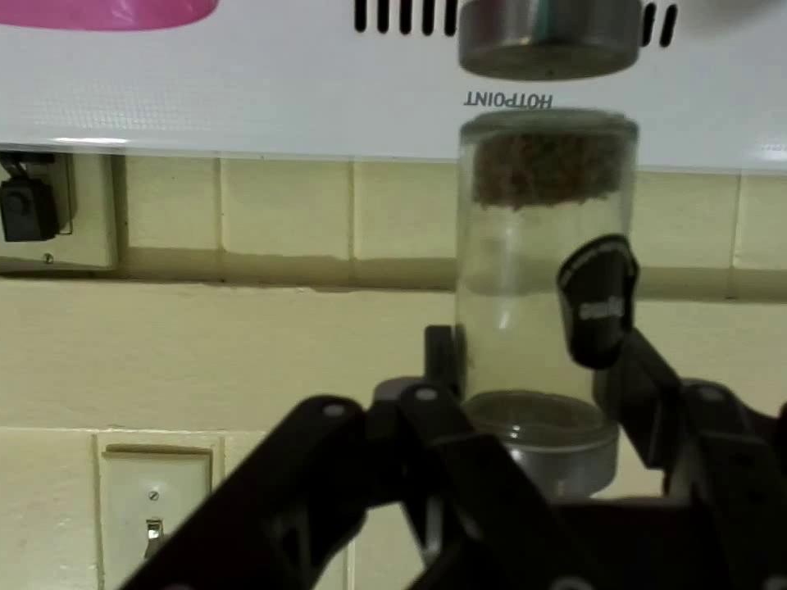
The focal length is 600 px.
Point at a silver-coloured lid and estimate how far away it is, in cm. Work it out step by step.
Pixel: (529, 39)
Edges: (458, 40), (639, 40)
Size in pixels = 639 - 458 = 181 px
Physical size ≈ 4.3 cm
Depth = focal length × physical size / size in pixels = 600 × 4.3 / 181 = 14.3 cm
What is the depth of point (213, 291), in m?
0.37
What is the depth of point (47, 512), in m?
0.40
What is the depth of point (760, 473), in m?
0.09
